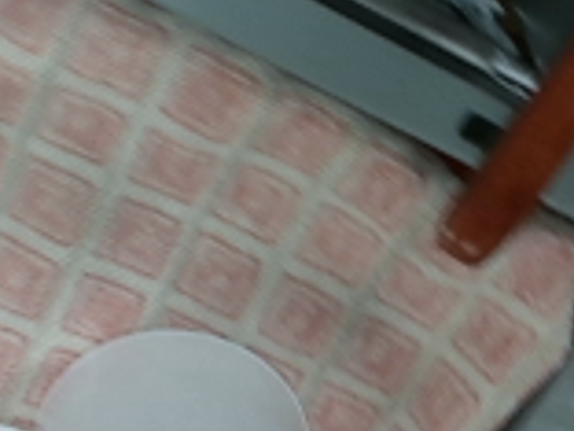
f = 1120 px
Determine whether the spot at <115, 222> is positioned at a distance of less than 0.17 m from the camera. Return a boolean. false
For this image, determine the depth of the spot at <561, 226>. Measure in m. From where the picture was taken, the spot at <561, 226> is about 0.262 m away.
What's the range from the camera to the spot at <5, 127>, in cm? The camera sees the spot at <5, 127> at a depth of 26.1 cm.
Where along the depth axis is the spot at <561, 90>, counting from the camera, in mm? From the viewpoint of this photo, the spot at <561, 90> is 182 mm away.
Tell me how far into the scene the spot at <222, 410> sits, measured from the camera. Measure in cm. The estimated depth of the spot at <222, 410> from the camera is 26.1 cm.
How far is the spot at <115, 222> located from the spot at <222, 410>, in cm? The real-world distance between the spot at <115, 222> and the spot at <222, 410> is approximately 5.2 cm.
